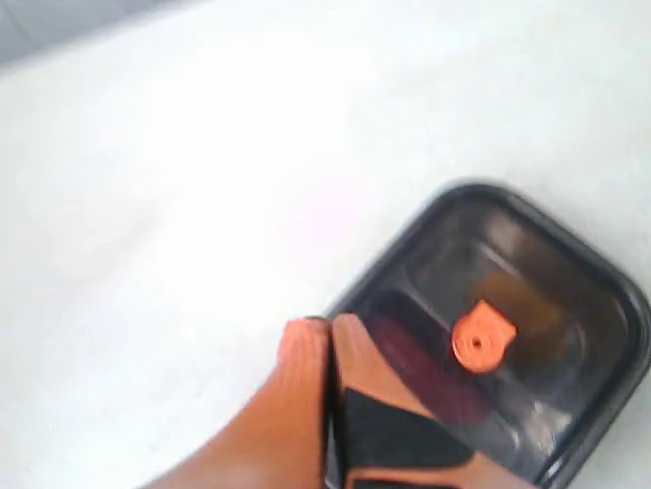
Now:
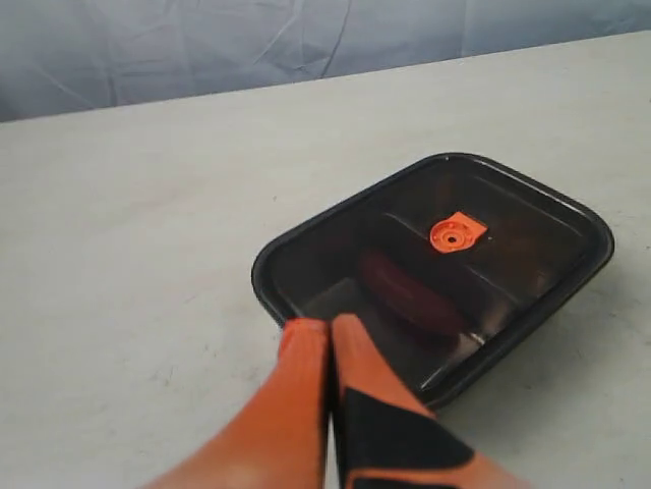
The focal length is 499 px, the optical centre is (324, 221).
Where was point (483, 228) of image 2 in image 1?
[512, 331]
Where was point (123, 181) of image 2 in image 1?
[80, 210]
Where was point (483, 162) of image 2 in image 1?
[512, 200]
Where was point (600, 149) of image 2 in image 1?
[648, 98]
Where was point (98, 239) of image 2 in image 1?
[72, 306]
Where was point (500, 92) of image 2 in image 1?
out of view
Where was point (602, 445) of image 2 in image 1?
out of view
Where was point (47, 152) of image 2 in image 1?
out of view
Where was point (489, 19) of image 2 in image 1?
out of view
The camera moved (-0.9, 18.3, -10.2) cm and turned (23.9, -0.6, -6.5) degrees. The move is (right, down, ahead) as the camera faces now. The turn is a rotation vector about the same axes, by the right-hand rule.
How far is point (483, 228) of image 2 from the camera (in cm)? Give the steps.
Match in image 1: (512, 331)
Lens distortion: small
With the camera's turn undone = (512, 331) rotated by (-23.9, 0.6, 6.5) degrees = (531, 617)
Shift in y = 617 - 228 = 389 px
Pixels from centre = 617 - 221 = 396 px
Depth = (focal length * move down - pixels from centre * move ahead) / shift = (499 * 18.3 - 396 * (-10.2)) / 389 = (9131.7 - (-4039.2)) / 389 = 13170.9 / 389 = 33.9 cm
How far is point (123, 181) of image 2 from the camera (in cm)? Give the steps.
Match in image 1: (80, 210)
Lens distortion: small
With the camera's turn undone = (80, 210) rotated by (-23.9, 0.6, 6.5) degrees = (60, 397)
Shift in y = 397 - 181 = 216 px
Pixels from centre = 397 - 221 = 176 px
Depth = (focal length * move down - pixels from centre * move ahead) / shift = (499 * 18.3 - 176 * (-10.2)) / 216 = (9131.7 - (-1795.2)) / 216 = 10926.9 / 216 = 50.6 cm
